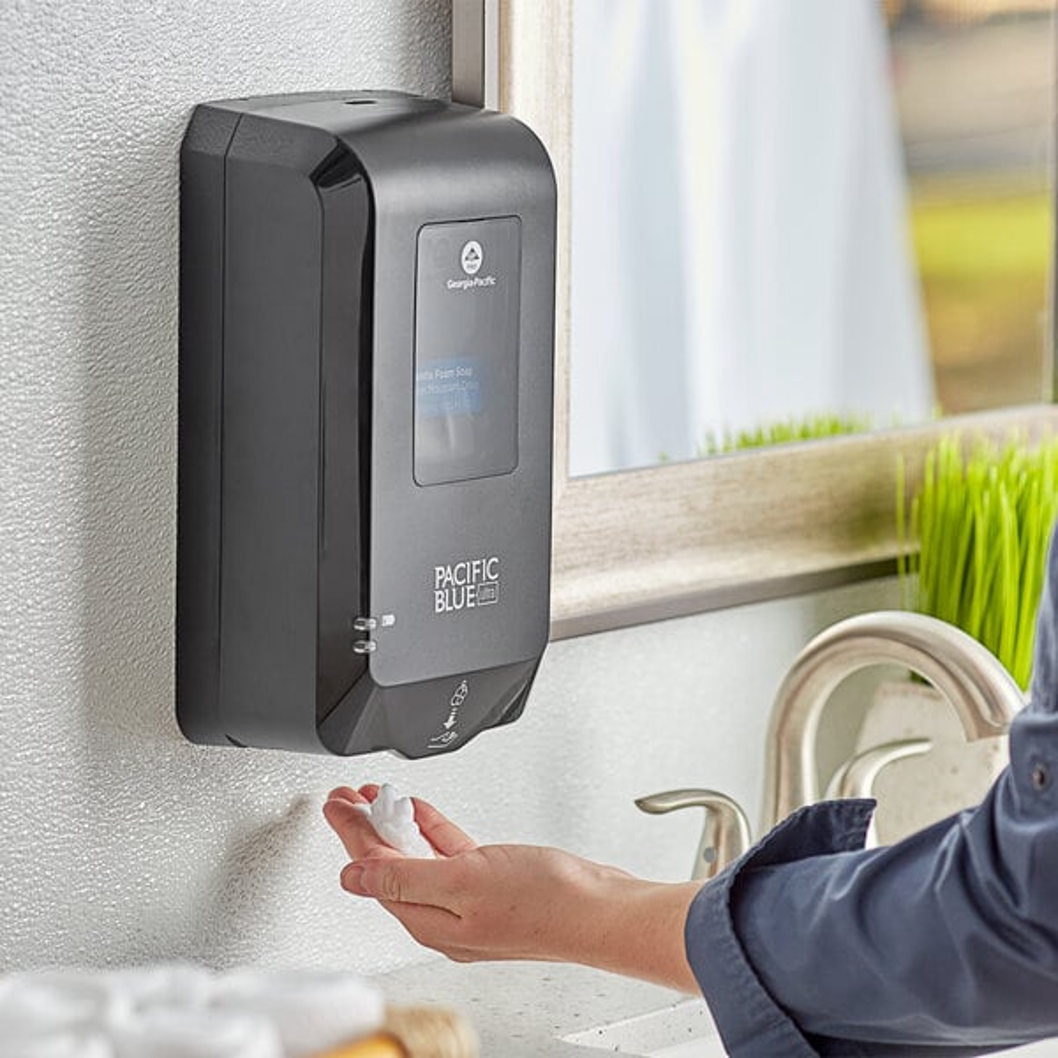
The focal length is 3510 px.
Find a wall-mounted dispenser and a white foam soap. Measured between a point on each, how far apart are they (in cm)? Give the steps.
Wall-mounted dispenser: pixel (362, 420), depth ≈ 157.4 cm
White foam soap: pixel (397, 822), depth ≈ 166.9 cm
Difference across the image ≈ 18.9 cm
Depth difference = 166.9 - 157.4 = 9.5 cm
Straight-line distance = √(difference across the image² + depth difference²) = √(18.9² + 9.5²) = 21.2 cm
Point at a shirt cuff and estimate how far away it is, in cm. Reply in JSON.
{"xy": [723, 942], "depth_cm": 144.9}
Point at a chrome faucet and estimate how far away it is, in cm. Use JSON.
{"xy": [808, 702], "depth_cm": 183.0}
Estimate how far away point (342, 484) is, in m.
1.58
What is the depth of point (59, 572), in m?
1.59
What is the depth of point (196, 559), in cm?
162.8
